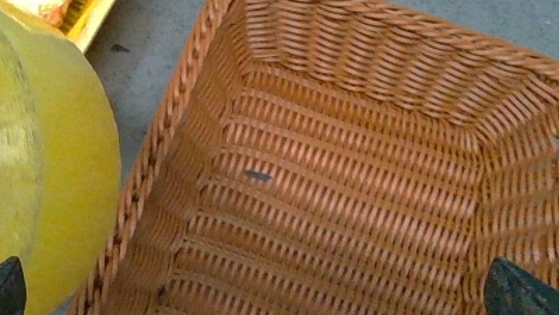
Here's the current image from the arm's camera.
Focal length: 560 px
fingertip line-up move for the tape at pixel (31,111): 0.044 m left, then 0.016 m up
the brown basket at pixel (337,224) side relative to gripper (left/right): right
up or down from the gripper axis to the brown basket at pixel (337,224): down
